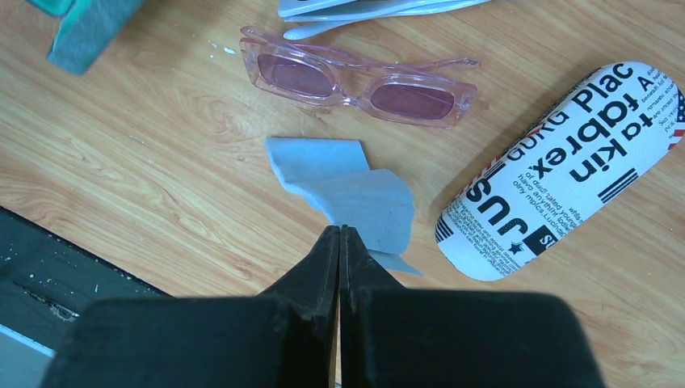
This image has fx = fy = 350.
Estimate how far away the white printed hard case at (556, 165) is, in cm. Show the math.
Actual span ≈ 6.2 cm
Opposite edges: (527, 131), (596, 212)
Span in pixels = √((596 − 527)² + (212 − 131)²) = 106 px
Distance = focal length × actual span ÷ span in pixels = 350 × 6.2 ÷ 106 = 20.5 cm
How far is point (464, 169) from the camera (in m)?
0.243
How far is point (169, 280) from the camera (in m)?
0.301
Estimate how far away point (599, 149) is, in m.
0.193
